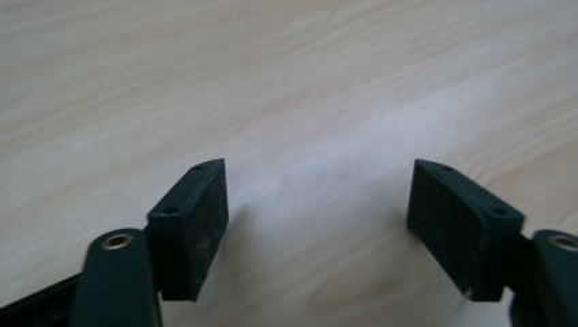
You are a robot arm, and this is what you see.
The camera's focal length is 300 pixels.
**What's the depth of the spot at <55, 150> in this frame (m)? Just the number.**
0.131

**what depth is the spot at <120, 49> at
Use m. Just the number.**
0.159

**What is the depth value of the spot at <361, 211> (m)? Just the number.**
0.111

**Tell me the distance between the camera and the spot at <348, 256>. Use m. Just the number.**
0.104

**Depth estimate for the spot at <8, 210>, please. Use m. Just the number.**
0.118

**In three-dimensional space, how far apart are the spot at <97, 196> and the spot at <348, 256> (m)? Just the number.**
0.101

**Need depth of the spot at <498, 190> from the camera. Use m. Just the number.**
0.111

